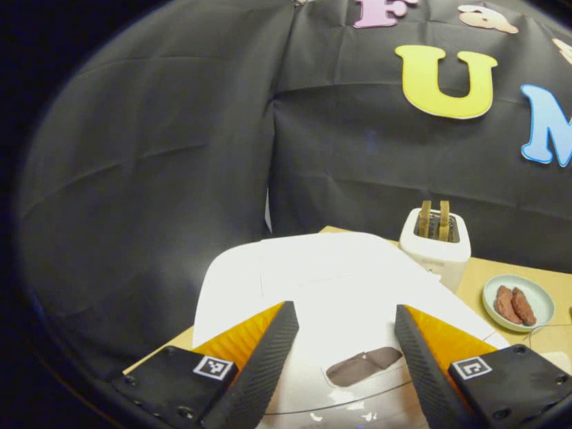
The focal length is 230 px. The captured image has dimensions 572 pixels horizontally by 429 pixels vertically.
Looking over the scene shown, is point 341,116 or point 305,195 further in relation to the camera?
point 305,195

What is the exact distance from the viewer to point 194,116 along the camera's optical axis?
54.3 centimetres

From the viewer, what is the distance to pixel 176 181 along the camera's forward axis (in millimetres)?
563

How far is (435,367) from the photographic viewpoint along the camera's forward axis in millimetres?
57

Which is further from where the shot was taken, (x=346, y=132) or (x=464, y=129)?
(x=346, y=132)

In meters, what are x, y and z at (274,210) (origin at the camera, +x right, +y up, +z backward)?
(-0.043, 0.016, -0.849)

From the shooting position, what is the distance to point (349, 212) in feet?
2.175

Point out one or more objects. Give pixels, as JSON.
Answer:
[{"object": "white rice cooker", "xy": [328, 294]}]

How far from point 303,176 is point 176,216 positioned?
42.9cm

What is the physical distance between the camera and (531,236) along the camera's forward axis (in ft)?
1.003

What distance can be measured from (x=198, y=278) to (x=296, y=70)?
857mm

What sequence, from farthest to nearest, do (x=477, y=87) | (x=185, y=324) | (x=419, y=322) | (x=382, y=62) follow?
(x=185, y=324) > (x=382, y=62) > (x=477, y=87) > (x=419, y=322)

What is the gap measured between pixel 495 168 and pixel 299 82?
682 millimetres

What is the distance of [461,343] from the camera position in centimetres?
6.6

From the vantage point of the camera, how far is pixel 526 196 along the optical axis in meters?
0.304

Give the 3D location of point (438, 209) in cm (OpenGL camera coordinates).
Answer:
(40.4, 1.9, -48.7)

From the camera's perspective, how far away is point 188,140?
557 mm

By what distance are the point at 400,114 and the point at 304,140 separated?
0.317 m
